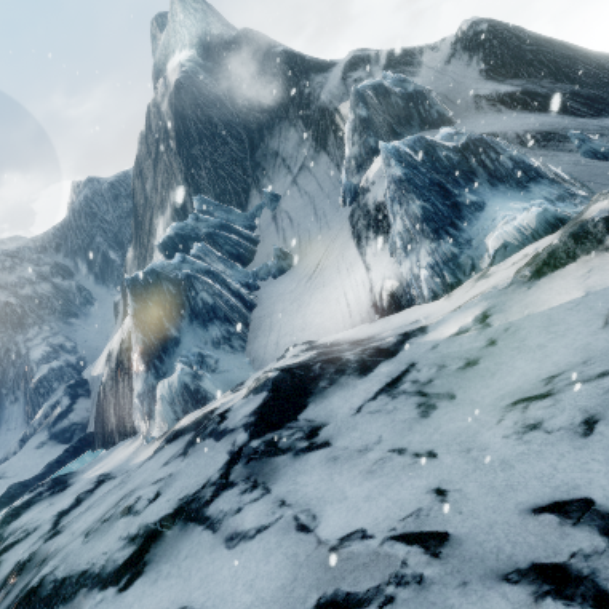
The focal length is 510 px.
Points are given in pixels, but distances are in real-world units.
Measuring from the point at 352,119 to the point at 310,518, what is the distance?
25.3 meters

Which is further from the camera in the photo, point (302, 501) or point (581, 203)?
point (581, 203)

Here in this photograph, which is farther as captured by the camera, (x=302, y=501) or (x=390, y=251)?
(x=390, y=251)

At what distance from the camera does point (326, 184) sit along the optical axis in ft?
110

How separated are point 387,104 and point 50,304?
51633 mm

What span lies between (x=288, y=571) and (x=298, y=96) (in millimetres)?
39476

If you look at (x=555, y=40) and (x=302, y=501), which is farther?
(x=555, y=40)

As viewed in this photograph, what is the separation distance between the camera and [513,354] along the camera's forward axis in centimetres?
1008

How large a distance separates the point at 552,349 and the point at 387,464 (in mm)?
3720

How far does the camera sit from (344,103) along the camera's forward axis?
35.9m

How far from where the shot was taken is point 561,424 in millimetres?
6821

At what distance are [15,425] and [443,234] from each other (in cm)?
5208

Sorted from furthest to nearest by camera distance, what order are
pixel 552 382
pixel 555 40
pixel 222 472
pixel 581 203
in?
1. pixel 555 40
2. pixel 581 203
3. pixel 222 472
4. pixel 552 382

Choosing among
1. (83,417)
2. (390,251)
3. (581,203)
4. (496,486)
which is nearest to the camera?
(496,486)

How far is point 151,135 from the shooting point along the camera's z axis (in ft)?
155

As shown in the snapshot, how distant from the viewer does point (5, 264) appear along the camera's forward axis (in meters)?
69.3

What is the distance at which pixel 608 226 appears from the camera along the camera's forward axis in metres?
12.5

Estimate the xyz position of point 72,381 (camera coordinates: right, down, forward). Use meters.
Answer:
(-22.25, 7.33, 46.14)

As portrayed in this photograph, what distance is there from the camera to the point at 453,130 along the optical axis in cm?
2362

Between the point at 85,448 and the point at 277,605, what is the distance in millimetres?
31282

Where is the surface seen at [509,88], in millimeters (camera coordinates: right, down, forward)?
(10355, -11176, 28679)

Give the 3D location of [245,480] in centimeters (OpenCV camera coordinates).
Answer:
(-119, 342, 977)

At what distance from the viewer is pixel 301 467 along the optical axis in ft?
30.9
